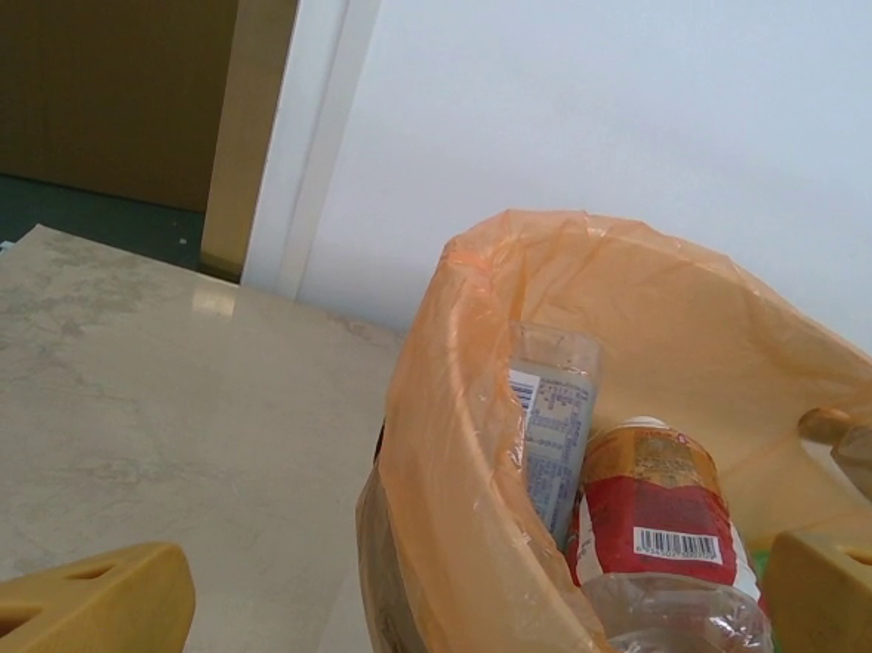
the depth move for the orange bag at [481, 622] to reach the bottle at [656, 556], relative to the camera, is farther
Keeping the gripper fixed, to line up with it the bottle at [656, 556] would have to be pushed in this view to the left.
With the bottle at [656, 556] as the reference, the orange bag at [481, 622] lies to the left in the picture.
best vertical move in the frame to get away from the orange bag at [481, 622]: up
